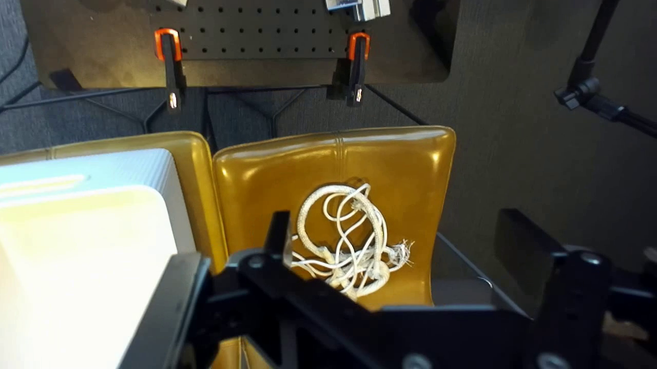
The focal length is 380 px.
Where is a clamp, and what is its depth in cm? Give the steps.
Position in the image: (167, 39)
Opposite edges: (166, 28), (175, 113)
Size in pixels = √((175 − 166)² + (113 − 28)²) = 85 px
Physical size ≈ 10.4 cm
Distance from the camera = focal length × physical size ÷ size in pixels = 380 × 10.4 ÷ 85 = 46.5 cm
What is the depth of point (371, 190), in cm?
72.1
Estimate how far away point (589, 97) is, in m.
0.56
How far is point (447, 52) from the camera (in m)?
0.64
